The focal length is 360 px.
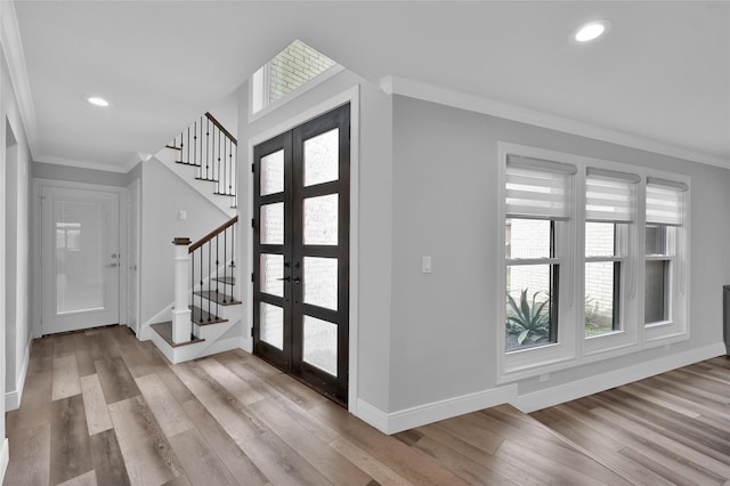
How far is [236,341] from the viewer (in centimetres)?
417

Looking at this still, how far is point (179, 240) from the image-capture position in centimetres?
378

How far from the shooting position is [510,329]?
3.04 metres

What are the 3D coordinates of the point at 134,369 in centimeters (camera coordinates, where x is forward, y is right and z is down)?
(350, -223, 122)

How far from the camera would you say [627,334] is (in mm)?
3695

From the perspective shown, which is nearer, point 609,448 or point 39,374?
point 609,448

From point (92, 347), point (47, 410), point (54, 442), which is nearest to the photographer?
point (54, 442)

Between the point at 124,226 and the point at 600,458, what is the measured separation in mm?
5965

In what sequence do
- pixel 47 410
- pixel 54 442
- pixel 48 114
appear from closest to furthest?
pixel 54 442 → pixel 47 410 → pixel 48 114

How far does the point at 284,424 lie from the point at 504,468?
1388mm

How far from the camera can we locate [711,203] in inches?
173

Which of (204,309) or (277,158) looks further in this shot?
(204,309)

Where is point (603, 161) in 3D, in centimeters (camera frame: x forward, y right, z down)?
(340, 224, -77)

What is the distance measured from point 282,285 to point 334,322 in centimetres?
92

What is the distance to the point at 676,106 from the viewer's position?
2.85 m

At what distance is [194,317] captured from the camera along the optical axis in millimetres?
4242

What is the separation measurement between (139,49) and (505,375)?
3272 mm

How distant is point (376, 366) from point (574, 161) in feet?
8.07

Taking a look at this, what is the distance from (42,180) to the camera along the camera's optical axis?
4.57m

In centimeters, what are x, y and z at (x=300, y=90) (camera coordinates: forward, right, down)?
(320, -57, -134)

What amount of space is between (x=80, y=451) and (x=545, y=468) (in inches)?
106

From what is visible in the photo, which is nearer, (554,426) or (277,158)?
(554,426)

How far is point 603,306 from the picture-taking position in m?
3.65
